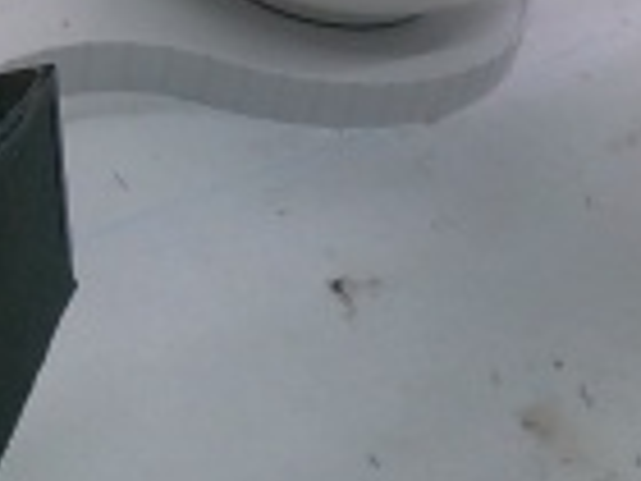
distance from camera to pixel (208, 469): 19 centimeters
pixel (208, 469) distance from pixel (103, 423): 2 centimeters
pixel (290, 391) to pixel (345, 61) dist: 10 centimeters
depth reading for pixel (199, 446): 19 centimeters
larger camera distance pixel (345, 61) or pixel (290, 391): pixel (345, 61)
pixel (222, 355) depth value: 21 centimeters
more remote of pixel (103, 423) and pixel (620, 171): pixel (620, 171)
